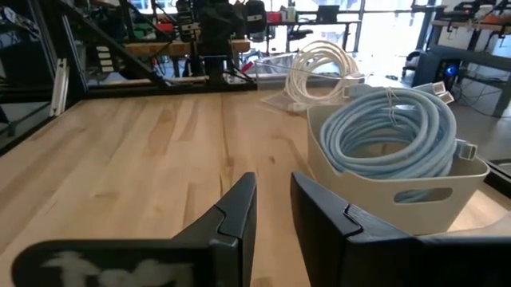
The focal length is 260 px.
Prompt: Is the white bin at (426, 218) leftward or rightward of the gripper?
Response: Confirmed: right.

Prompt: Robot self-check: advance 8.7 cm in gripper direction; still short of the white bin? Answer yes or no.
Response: yes

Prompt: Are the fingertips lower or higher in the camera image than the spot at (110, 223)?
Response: The fingertips are higher in the camera image.

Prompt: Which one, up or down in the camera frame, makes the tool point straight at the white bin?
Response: It has to go down to point at the white bin.

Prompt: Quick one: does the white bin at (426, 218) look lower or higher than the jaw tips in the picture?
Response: The white bin at (426, 218) is lower in the picture.

